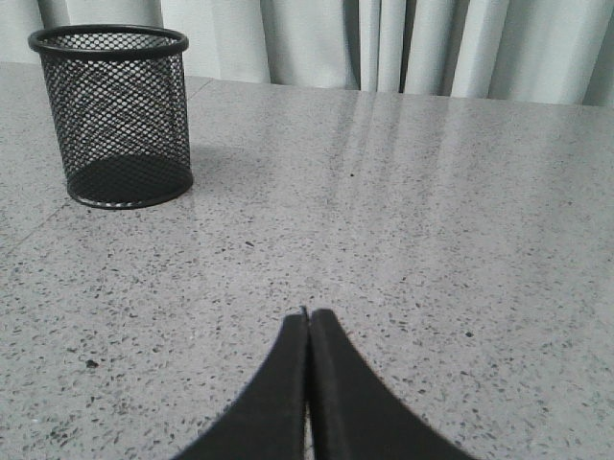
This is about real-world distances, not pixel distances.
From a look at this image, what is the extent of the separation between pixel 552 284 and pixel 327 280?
0.119 m

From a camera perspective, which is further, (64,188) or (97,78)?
(64,188)

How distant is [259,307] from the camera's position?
22.3 cm

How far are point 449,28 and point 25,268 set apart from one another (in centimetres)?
51.3

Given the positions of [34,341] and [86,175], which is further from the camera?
[86,175]

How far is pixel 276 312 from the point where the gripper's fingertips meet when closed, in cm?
10.5

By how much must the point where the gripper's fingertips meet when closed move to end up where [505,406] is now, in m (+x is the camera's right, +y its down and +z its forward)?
(0.074, 0.040, 0.064)

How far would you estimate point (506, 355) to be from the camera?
0.671ft

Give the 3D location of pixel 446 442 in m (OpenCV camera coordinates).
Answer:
(0.018, 0.030, 0.063)

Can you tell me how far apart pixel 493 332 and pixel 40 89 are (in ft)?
1.657

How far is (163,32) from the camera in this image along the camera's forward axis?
31.2 centimetres

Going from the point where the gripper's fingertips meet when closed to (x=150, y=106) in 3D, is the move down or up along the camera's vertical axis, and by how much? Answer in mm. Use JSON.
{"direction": "up", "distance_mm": 98}

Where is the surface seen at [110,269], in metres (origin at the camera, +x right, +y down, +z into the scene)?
(-0.103, 0.026, 0.242)

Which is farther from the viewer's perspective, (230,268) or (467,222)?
(467,222)

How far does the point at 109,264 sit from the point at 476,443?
19.0 cm

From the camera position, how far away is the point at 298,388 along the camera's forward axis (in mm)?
79

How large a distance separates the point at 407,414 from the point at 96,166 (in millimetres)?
263

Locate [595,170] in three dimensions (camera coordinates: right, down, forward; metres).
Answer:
(0.234, -0.041, 0.389)

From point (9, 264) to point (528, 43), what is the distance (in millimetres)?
581

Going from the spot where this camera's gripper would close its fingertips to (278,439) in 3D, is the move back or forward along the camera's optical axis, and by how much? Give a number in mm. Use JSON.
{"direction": "back", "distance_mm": 53}

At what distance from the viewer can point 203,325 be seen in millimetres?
211

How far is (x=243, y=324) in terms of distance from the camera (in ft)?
0.698

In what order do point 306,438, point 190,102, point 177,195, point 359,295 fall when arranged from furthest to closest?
1. point 190,102
2. point 177,195
3. point 359,295
4. point 306,438

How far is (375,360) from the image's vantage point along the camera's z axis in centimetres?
19.8

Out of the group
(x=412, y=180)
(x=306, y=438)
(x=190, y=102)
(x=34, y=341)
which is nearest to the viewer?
(x=306, y=438)

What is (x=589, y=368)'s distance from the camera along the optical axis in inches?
7.88

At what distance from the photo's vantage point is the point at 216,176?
0.344 m
